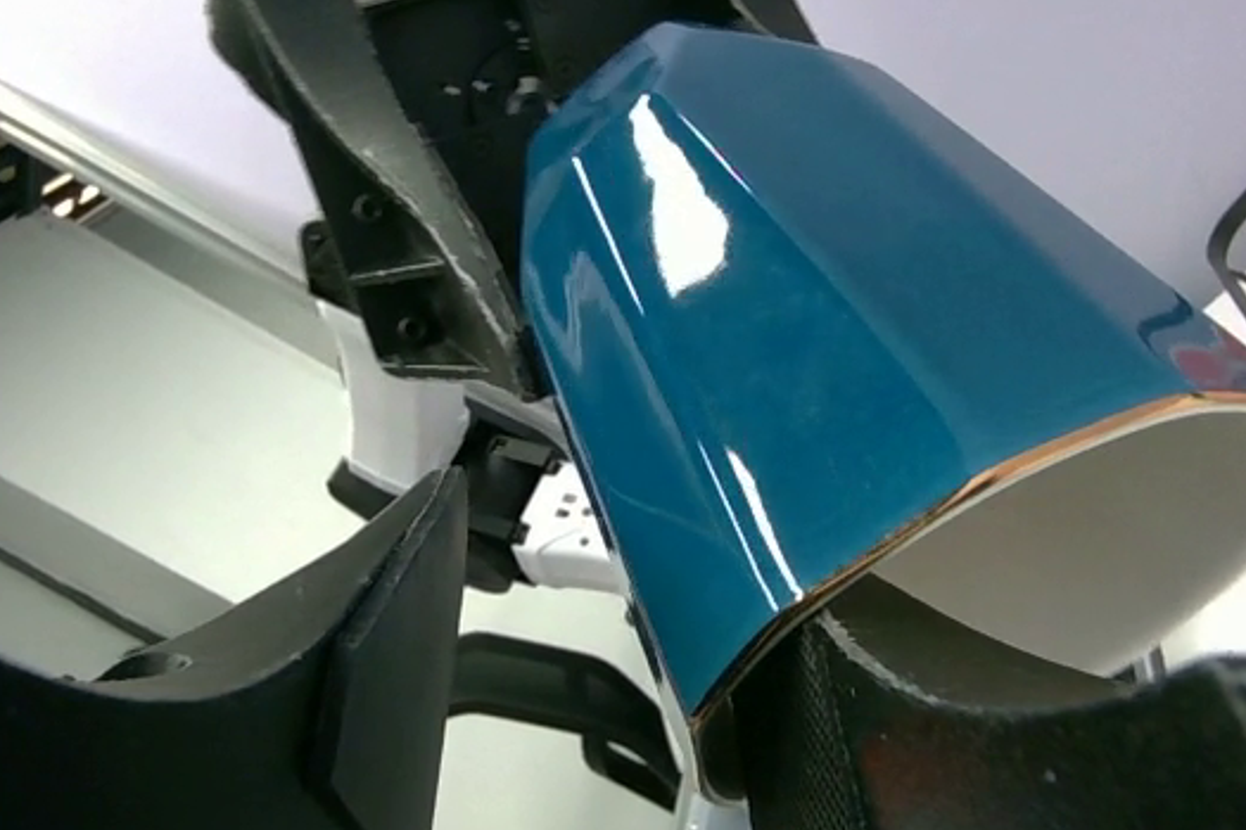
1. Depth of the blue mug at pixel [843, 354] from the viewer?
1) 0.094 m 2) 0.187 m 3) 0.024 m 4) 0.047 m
1)
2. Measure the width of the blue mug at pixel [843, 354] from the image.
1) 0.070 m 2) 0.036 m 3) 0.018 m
1)
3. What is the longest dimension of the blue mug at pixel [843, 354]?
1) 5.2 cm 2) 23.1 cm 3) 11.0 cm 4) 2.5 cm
3)
